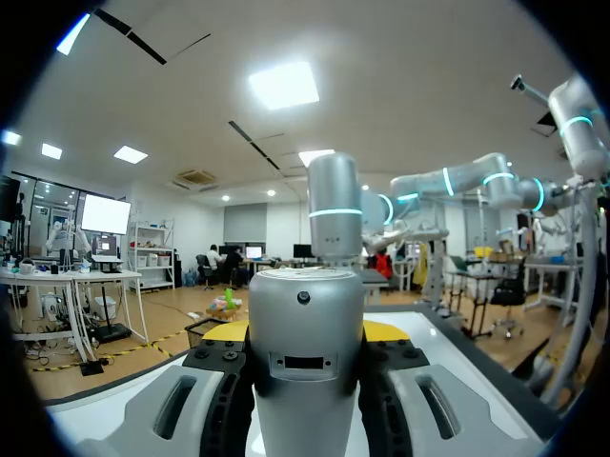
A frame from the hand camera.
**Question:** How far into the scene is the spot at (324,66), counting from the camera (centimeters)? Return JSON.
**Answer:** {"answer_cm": 137.8}

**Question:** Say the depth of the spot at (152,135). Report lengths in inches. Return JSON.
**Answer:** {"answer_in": 79.0}

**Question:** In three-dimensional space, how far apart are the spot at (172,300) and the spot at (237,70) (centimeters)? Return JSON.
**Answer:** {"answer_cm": 376.6}

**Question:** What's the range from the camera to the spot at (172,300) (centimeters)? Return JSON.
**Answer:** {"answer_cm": 301.3}

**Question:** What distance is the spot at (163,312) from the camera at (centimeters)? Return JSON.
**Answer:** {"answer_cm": 231.8}

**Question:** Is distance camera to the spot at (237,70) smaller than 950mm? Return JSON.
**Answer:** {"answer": false}

